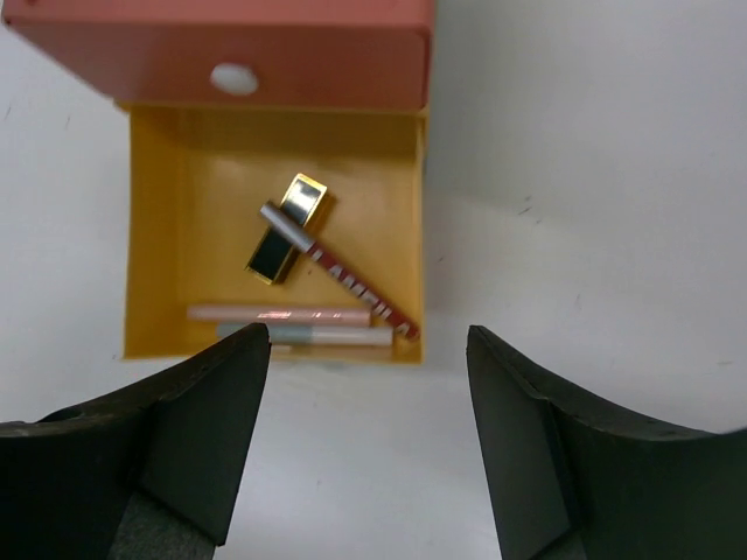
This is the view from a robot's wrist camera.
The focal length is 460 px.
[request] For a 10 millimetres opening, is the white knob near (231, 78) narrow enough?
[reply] No.
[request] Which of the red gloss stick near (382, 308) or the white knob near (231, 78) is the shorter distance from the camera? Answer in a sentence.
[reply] Looking at the red gloss stick near (382, 308) and the white knob near (231, 78), what sits nearer the lens is the white knob.
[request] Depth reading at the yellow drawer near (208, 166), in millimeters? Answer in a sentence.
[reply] The z-distance from the camera to the yellow drawer near (208, 166) is 335 millimetres.
